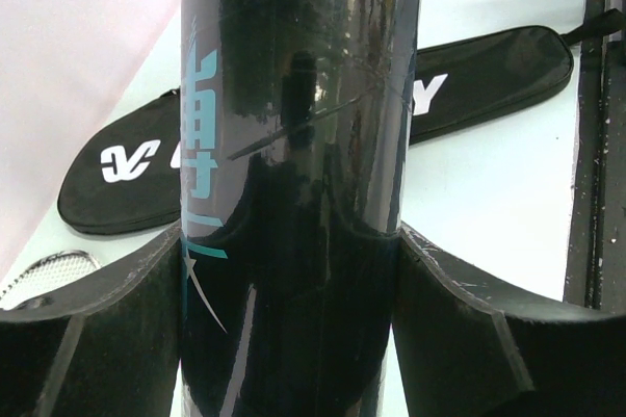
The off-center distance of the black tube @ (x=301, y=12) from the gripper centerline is 0.3 cm right.
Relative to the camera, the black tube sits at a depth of 9.2 cm.
